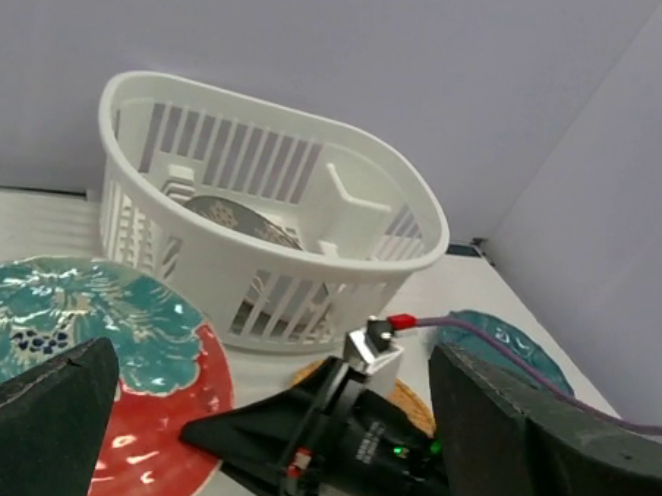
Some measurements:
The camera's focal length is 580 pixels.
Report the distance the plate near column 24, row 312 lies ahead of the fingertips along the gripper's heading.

156 mm

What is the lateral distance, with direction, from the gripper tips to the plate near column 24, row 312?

left 180 mm

